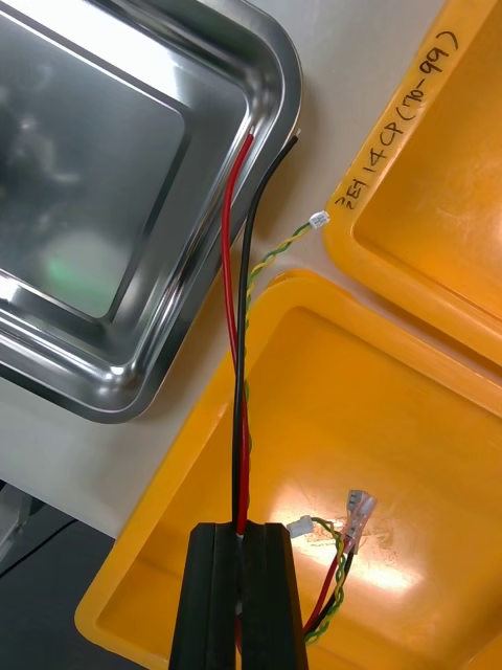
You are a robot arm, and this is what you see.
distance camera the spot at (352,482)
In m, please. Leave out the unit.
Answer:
0.310
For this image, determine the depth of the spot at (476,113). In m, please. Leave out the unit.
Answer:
0.228
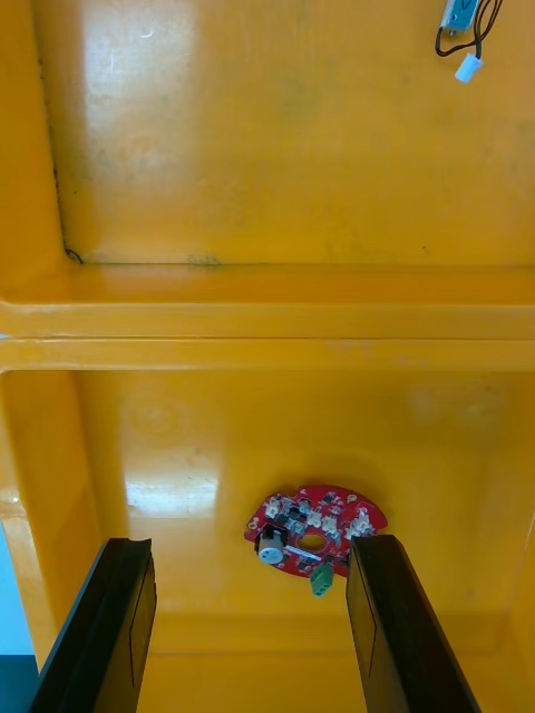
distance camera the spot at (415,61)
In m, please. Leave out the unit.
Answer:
0.203
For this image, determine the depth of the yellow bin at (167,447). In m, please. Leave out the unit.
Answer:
0.274
